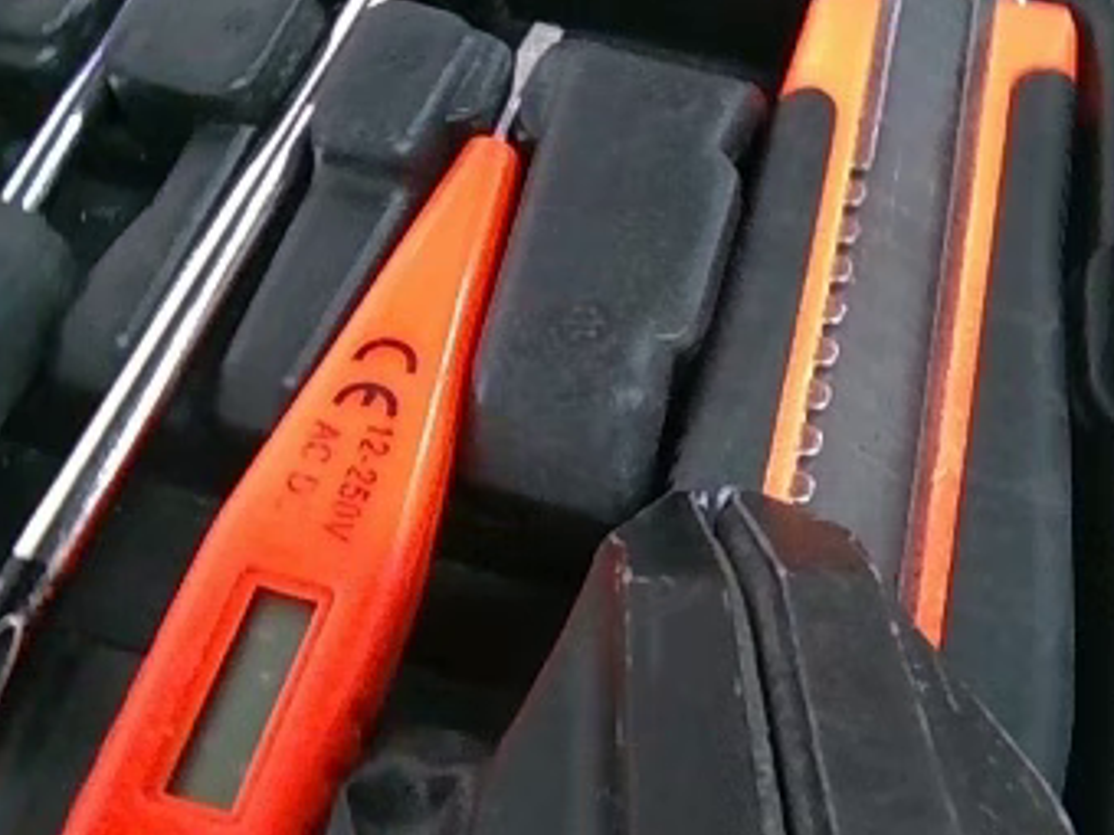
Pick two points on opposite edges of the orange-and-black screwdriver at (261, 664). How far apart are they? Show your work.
Physical size ≈ 1.7 cm
Edge pixels: (164, 618), (371, 716)
Size in the image = √((371 − 164)² + (716 − 618)²) = 229 px
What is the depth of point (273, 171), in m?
0.119
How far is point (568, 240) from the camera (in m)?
0.112
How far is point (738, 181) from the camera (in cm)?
11.8
